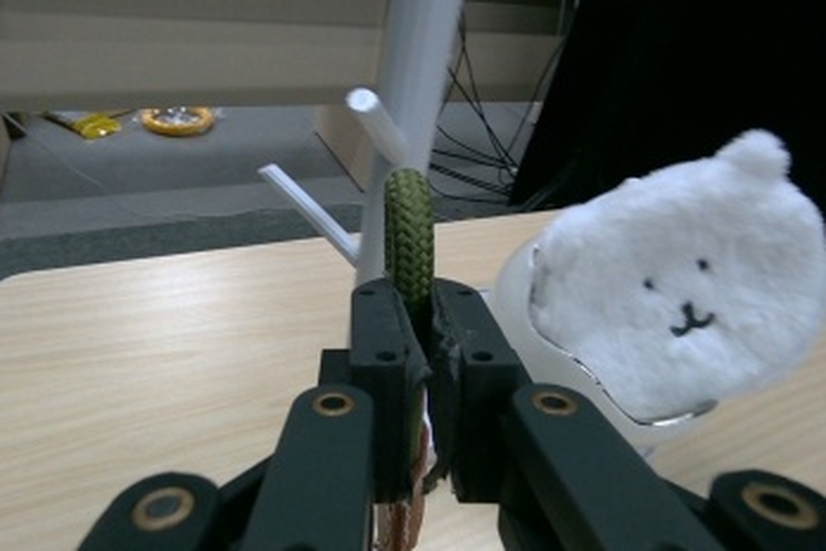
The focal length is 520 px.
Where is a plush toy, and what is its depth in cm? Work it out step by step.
Location: (680, 274)
Edge pixels: (550, 341), (823, 230)
Size in the image = √((823 - 550)² + (341 - 230)²) = 295 px
Physical size ≈ 13.8 cm
Distance = focal length × physical size / size in the image = 520 × 13.8 / 295 = 24.3 cm
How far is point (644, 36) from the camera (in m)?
1.27
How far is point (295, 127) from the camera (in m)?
2.27
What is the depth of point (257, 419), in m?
0.30
